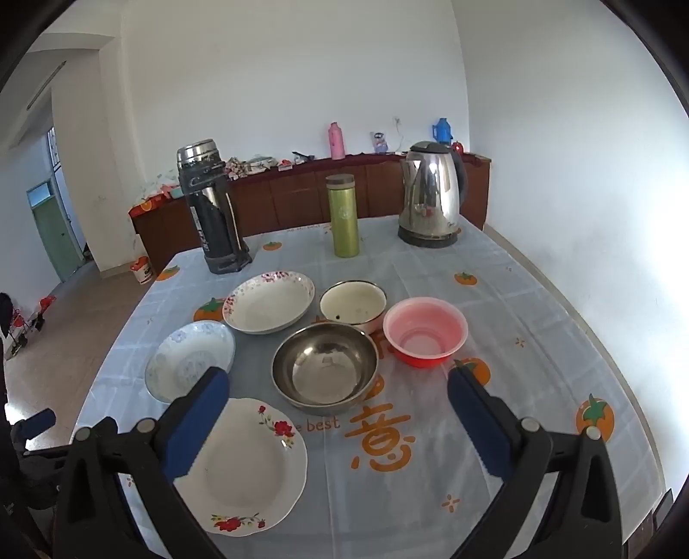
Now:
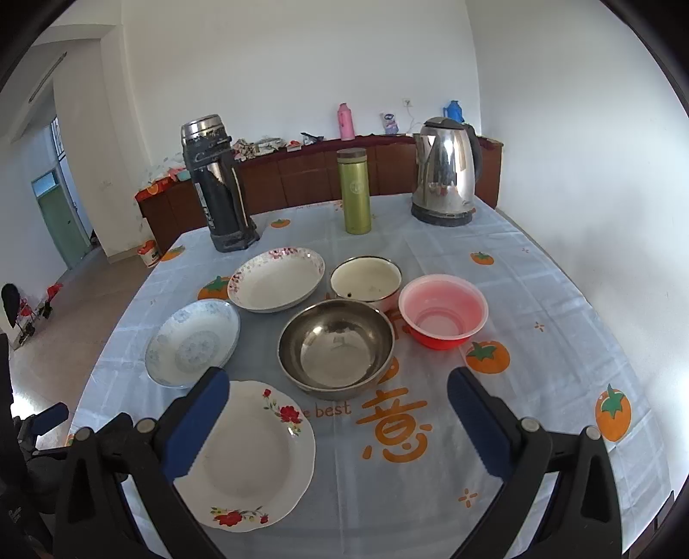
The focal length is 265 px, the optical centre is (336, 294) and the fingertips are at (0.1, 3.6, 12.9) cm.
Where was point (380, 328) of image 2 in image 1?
[365, 349]
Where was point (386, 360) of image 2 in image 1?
[371, 378]
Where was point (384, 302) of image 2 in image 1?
[369, 324]
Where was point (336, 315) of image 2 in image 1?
[324, 337]
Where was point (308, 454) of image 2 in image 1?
[300, 464]
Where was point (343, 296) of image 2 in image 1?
[332, 318]
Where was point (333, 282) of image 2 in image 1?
[322, 305]
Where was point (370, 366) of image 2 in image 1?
[357, 384]
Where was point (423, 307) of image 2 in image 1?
[406, 328]
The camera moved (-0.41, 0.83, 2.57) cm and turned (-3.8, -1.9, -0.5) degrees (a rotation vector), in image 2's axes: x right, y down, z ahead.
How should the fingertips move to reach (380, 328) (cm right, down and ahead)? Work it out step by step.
Same point in image 1: (365, 349)
Lens distortion: small
With the camera's turn undone = (365, 349) rotated by (3.8, 1.9, 0.5) degrees = (373, 331)
Disparity in x = 373 - 380 = -7 px, too small to triangulate
Depth: about 29.6 cm
Right of the camera = (x - centre x) * depth / focal length = (380 - 336) * 29.6 / 265 = 4.9 cm
Down from the camera = (y - centre y) * depth / focal length = (328 - 294) * 29.6 / 265 = 3.8 cm
Offset = (right, down, depth) - fingertips = (4.9, 3.8, 29.6) - (0.1, 3.6, 12.9) = (4.8, 0.2, 16.7) cm
Is that point where the fingertips would close? no
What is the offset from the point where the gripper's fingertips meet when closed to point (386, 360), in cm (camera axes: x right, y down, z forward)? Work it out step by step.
Same point in image 1: (371, 378)
Lens distortion: small
With the camera's turn undone = (371, 378) rotated by (3.8, 1.9, 0.5) degrees = (379, 360)
Disparity in x = 379 - 386 = -7 px, too small to triangulate
Depth: about 25.1 cm
Right of the camera: about 4.9 cm
Down from the camera: about 6.5 cm
Offset = (right, down, depth) - fingertips = (4.9, 6.5, 25.1) - (0.1, 3.6, 12.9) = (4.8, 2.9, 12.2) cm
Is that point where the fingertips would close? no
